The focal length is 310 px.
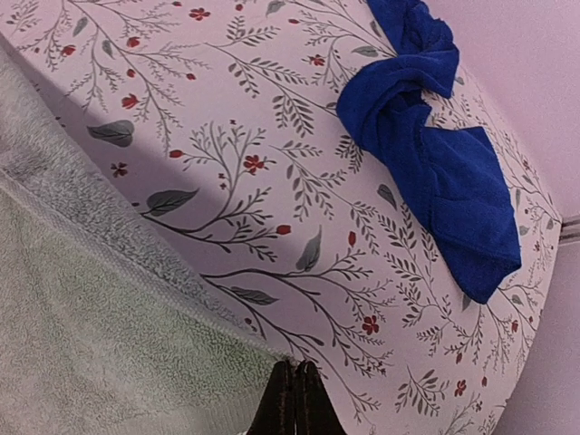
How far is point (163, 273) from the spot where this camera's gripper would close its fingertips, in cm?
6.8

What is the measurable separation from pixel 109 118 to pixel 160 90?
41mm

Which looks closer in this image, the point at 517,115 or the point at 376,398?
the point at 376,398

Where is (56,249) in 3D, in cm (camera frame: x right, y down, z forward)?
(-11.5, 1.7, 12.0)

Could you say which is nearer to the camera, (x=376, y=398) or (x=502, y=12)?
(x=376, y=398)

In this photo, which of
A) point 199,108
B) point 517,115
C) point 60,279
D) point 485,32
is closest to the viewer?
point 60,279

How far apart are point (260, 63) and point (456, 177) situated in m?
0.19

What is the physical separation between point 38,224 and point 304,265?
15.9cm

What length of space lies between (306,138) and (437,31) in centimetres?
19.0

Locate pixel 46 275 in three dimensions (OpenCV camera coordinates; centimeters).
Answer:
(-12.1, 3.0, 11.7)

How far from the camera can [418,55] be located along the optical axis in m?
0.23

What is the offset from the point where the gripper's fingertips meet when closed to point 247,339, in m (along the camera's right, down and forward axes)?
(-0.019, -0.002, 0.024)

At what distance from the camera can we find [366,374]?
0.645 feet

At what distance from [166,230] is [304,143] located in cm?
11.1

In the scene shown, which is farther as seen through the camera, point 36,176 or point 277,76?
point 277,76

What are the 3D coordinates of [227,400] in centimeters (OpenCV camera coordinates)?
(-2.8, 8.0, 11.6)

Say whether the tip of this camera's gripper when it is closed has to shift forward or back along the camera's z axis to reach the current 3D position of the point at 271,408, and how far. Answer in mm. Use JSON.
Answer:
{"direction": "back", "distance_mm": 28}

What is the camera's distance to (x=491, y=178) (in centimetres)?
24.9

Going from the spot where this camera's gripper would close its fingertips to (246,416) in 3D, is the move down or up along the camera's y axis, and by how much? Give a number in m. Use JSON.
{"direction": "down", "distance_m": 0.035}

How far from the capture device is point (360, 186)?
8.85 inches

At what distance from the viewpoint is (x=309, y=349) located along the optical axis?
187 mm

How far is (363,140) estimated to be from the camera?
0.715 ft

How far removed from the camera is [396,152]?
211mm

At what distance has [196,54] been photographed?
0.663ft

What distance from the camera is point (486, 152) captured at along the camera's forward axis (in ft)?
0.86

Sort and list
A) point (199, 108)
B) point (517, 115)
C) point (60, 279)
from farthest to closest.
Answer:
point (517, 115), point (199, 108), point (60, 279)

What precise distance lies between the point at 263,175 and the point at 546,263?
37.9 centimetres
